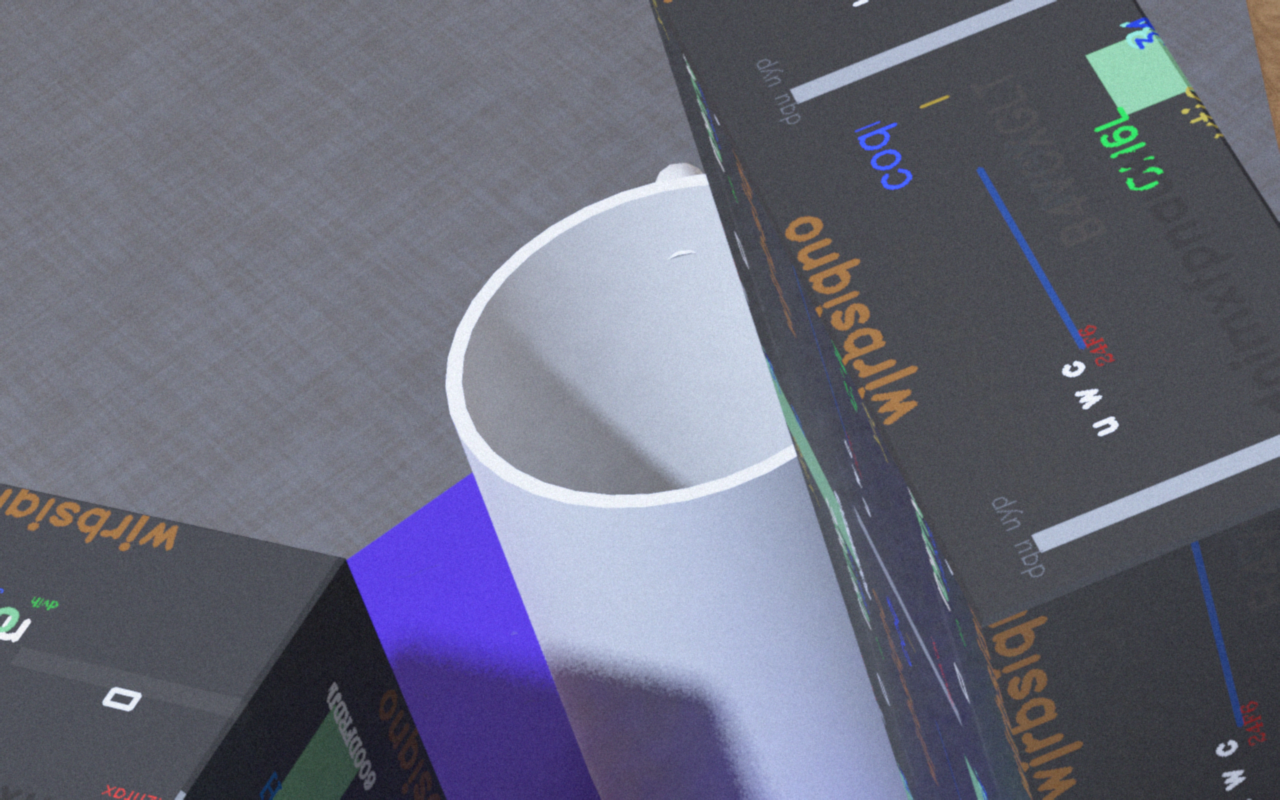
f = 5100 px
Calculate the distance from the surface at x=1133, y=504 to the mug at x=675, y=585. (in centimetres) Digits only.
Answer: 21.7
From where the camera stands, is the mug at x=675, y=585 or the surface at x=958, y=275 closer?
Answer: surface at x=958, y=275
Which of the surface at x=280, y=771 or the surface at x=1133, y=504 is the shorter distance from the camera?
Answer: surface at x=1133, y=504
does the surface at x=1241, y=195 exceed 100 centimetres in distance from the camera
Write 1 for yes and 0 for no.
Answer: 0
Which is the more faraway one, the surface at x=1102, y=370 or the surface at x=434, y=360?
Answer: surface at x=434, y=360
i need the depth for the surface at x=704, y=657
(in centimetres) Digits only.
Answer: 92.4
